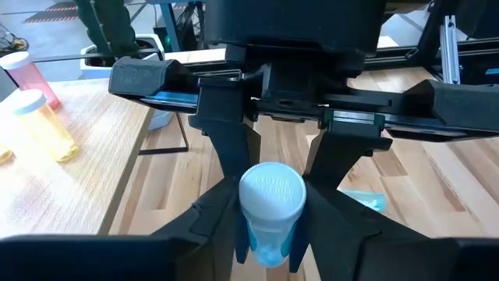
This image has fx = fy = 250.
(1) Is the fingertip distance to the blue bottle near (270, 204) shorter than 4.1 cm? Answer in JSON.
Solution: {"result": true}
